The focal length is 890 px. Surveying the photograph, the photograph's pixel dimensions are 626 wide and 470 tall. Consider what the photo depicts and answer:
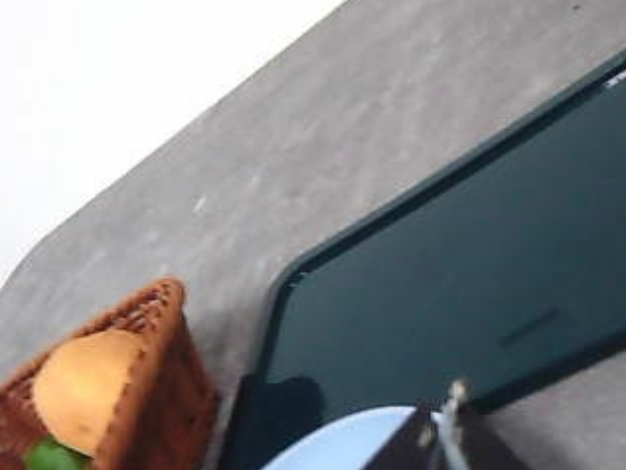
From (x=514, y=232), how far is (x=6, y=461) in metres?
0.346

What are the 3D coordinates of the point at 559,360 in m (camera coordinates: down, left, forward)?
(0.044, -0.087, 0.306)

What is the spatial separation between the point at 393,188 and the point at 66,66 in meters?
0.532

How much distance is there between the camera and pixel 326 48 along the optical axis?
0.762 meters

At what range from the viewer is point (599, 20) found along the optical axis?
44.5 centimetres

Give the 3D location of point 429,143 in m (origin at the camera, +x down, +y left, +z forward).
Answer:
(-0.052, -0.066, 0.501)

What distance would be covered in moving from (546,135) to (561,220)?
0.206 ft

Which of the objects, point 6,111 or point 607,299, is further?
point 6,111

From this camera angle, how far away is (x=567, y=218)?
0.352 meters

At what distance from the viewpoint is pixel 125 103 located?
3.087ft

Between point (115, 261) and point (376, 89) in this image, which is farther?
point (115, 261)

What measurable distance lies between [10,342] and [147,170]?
20.8 cm

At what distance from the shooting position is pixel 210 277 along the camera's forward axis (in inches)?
24.48

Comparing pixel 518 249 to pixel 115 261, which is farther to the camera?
pixel 115 261

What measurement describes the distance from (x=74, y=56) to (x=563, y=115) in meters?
0.629

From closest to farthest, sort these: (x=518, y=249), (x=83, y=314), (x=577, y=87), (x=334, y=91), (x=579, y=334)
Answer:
(x=579, y=334)
(x=518, y=249)
(x=577, y=87)
(x=334, y=91)
(x=83, y=314)

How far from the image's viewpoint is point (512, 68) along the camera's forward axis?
48.3 cm

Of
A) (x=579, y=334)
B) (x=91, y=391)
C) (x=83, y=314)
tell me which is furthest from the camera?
(x=83, y=314)

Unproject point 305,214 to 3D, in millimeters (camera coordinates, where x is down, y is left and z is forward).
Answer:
(-13, 5, 570)

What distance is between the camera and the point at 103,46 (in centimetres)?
90.2

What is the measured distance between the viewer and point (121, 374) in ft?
1.485

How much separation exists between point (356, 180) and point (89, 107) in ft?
1.608

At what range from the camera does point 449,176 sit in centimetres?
43.9
